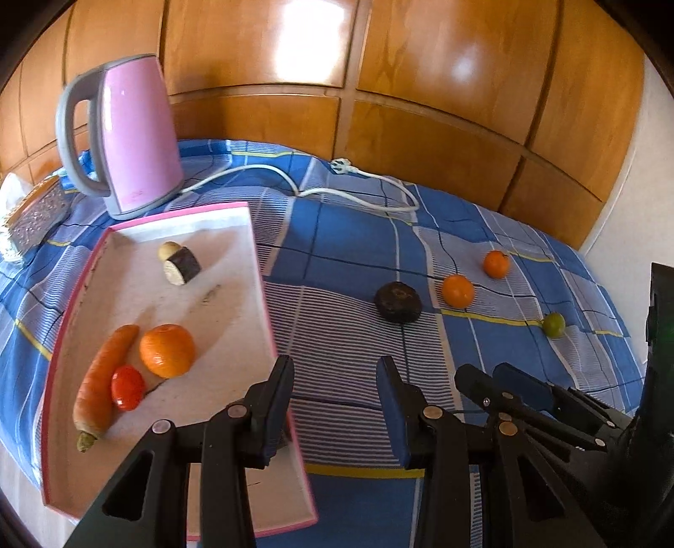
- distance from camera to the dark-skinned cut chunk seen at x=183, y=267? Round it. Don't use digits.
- nineteen centimetres
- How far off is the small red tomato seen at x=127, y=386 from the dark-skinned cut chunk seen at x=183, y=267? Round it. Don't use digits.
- eleven centimetres
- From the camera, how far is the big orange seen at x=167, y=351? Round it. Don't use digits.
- fourteen centimetres
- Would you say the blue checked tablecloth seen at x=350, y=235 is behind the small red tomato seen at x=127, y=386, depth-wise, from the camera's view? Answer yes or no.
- yes
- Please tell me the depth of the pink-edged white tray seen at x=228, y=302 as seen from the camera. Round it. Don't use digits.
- twenty-one centimetres
